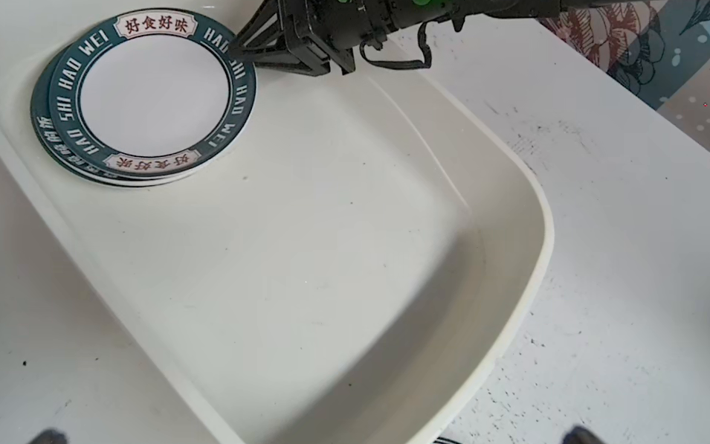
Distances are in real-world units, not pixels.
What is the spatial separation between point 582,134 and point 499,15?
0.342m

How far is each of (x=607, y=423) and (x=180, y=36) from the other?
19.96 inches

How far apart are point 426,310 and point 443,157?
0.137 metres

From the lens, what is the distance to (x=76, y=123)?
0.409m

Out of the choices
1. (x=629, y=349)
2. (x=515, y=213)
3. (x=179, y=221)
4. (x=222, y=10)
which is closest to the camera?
(x=179, y=221)

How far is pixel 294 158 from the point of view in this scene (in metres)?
0.483

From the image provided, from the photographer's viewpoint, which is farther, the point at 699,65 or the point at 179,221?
the point at 699,65

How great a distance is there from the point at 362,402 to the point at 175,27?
0.377m

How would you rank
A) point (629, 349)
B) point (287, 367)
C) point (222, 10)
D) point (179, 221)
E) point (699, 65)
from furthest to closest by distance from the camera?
point (699, 65)
point (222, 10)
point (629, 349)
point (179, 221)
point (287, 367)

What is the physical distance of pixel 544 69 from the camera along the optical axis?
687mm

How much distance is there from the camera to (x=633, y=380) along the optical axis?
479mm

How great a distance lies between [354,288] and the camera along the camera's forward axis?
0.435m

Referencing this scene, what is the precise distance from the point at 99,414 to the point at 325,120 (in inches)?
12.52

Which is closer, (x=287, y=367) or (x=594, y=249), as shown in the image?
(x=287, y=367)

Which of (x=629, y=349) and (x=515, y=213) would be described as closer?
(x=515, y=213)

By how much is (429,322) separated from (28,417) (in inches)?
11.82

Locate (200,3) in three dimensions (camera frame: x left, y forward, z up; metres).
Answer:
(0.175, 0.530, 0.230)

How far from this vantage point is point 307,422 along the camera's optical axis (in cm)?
37.3

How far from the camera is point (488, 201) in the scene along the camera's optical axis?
0.474 meters

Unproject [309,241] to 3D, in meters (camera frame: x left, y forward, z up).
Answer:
(0.042, 0.444, -0.014)

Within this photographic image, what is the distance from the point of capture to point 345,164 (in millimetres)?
497

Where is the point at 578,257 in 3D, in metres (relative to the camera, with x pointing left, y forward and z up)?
(-0.221, 0.534, -0.030)

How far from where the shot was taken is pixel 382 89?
1.638 ft
